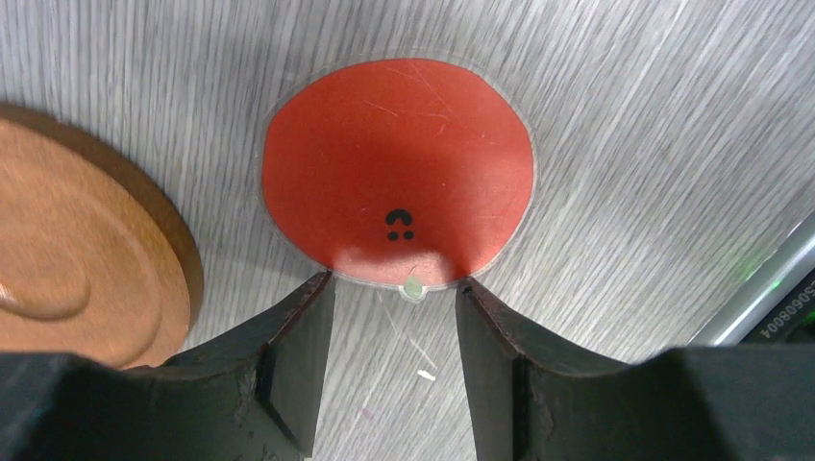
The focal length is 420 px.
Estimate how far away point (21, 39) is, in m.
0.110
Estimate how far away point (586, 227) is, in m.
0.142
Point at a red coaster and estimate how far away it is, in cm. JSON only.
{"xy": [397, 181], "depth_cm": 12.9}
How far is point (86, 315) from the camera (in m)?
0.145
